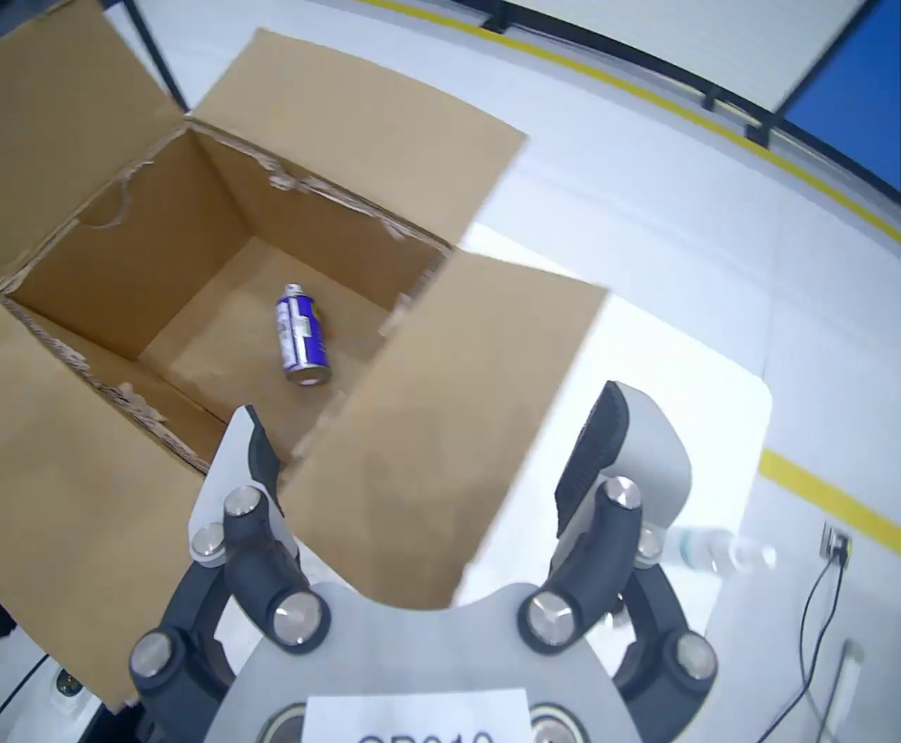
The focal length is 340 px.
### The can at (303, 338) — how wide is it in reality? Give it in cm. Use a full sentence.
The physical width of the can at (303, 338) comes out to 4.4 cm.

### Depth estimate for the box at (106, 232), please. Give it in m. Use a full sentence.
In camera coordinates, the box at (106, 232) has a depth of 0.299 m.

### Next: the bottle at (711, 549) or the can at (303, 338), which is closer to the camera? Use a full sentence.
Of the can at (303, 338) and the bottle at (711, 549), the one nearer the lens is the bottle.

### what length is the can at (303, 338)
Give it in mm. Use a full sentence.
In real life, the can at (303, 338) is about 119 mm long.

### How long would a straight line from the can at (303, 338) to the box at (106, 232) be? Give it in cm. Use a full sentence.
The real-world distance between the can at (303, 338) and the box at (106, 232) is approximately 20.2 cm.

